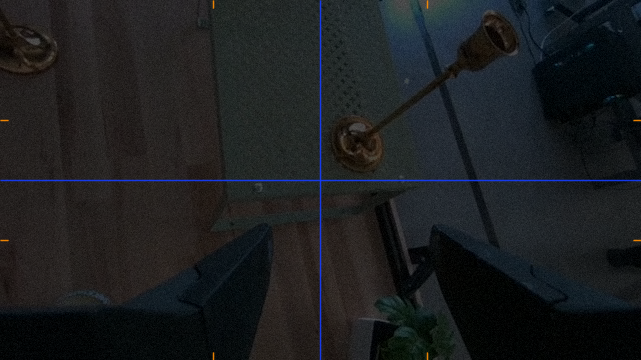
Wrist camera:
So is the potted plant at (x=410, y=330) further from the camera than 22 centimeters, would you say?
yes

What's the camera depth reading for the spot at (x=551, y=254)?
About 200.7 centimeters from the camera.

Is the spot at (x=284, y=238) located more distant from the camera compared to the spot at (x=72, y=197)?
yes

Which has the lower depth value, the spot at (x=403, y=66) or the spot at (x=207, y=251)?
The spot at (x=207, y=251).

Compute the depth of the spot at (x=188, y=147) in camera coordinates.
The camera is 43.9 centimeters from the spot at (x=188, y=147).

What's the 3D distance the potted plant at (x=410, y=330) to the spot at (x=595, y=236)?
My estimate is 261.1 centimeters.

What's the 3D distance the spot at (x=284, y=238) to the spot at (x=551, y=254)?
About 216.0 centimeters.

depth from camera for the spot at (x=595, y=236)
I'd say 225.4 centimeters.

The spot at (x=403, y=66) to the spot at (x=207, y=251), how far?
Close to 180.6 centimeters.

